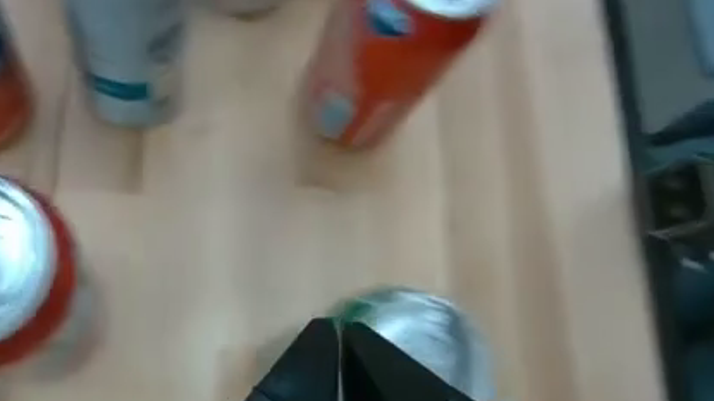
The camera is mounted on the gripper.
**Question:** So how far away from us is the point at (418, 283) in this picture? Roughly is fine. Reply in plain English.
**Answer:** Its depth is about 33 centimetres.

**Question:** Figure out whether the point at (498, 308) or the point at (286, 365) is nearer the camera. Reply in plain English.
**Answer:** Closer: the point at (286, 365)

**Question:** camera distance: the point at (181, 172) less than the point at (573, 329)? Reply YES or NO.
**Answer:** YES

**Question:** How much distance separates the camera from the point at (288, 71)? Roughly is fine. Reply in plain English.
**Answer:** Approximately 34 centimetres.

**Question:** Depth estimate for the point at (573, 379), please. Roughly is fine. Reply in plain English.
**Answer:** 34 centimetres.

